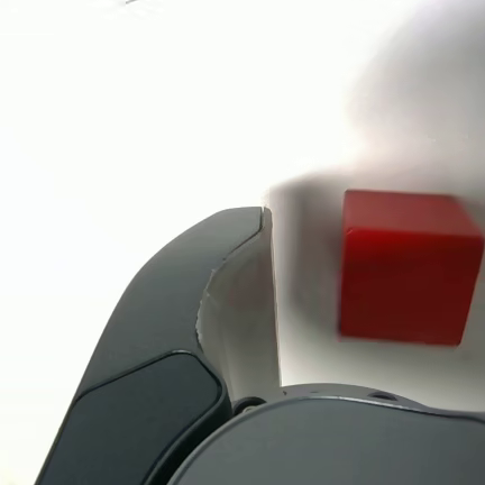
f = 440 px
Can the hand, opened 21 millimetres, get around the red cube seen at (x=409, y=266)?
No

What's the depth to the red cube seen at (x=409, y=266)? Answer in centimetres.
12.6 centimetres

